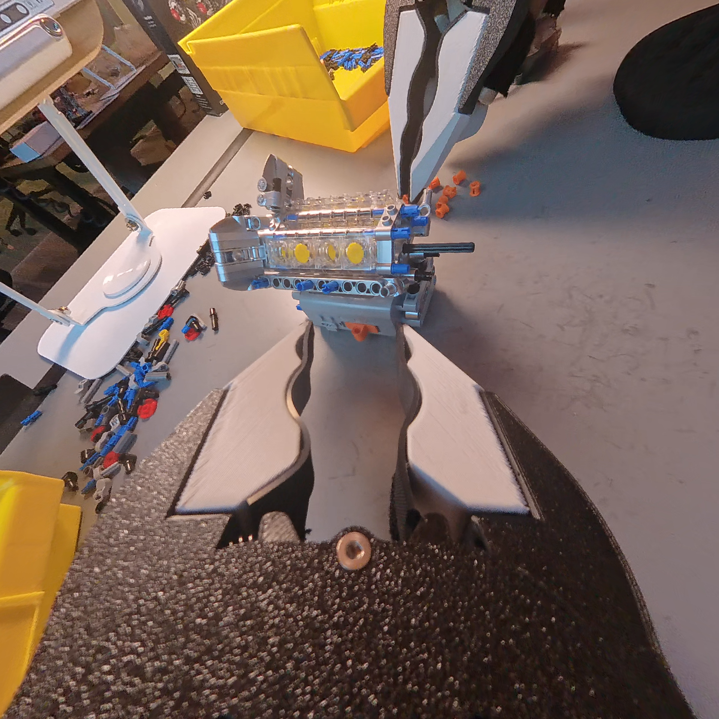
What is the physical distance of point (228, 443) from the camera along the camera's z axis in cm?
7.6

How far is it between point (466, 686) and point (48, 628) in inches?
5.77

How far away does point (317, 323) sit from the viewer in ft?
0.68

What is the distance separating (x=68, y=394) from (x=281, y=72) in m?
0.36

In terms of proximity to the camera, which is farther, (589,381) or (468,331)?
(468,331)

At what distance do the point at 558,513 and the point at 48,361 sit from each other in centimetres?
45.7

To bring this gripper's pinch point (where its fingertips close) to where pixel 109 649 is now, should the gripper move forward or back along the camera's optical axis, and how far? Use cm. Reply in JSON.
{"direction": "back", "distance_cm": 11.1}

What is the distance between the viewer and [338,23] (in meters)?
0.43

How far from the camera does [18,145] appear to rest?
1.17 meters

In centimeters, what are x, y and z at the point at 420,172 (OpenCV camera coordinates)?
(4.5, -13.7, 22.1)

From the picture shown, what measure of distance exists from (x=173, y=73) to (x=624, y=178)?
7.667ft

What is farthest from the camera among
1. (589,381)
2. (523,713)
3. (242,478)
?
(589,381)

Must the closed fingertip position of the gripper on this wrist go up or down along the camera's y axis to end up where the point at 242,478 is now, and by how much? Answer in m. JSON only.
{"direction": "down", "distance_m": 0.041}

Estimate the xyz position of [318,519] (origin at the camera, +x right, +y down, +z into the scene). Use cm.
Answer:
(-2.2, 8.4, 15.9)

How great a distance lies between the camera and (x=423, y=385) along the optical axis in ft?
0.32

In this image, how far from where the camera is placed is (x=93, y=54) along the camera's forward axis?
0.842ft

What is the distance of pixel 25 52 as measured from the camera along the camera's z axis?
0.21 meters

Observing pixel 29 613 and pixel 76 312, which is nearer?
pixel 29 613

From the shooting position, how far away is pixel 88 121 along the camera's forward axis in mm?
1242

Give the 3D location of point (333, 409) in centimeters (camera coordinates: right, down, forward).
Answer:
(-1.6, 3.1, 18.6)

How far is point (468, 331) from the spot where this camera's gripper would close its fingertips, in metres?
0.07

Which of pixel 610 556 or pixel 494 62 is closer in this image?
pixel 610 556

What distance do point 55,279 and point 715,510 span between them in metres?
3.35

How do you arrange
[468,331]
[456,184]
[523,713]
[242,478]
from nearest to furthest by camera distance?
[523,713]
[242,478]
[468,331]
[456,184]

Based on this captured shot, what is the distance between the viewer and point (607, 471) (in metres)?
0.13

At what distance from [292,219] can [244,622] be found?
0.575 ft

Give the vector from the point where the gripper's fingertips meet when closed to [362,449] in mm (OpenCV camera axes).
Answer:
(2, 65, 16)
